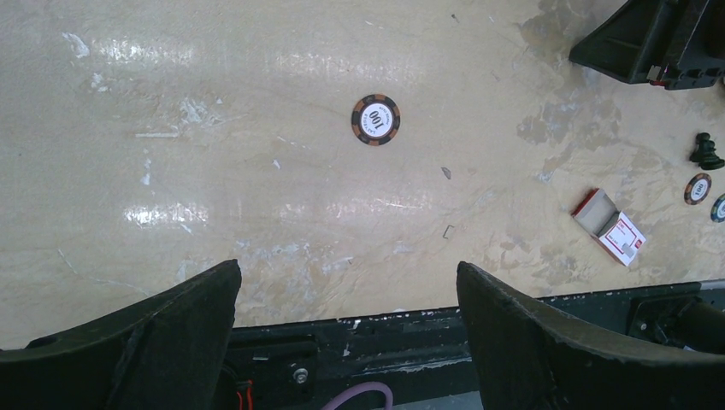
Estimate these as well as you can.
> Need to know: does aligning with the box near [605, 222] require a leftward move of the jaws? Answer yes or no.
no
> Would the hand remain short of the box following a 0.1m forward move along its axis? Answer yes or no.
yes
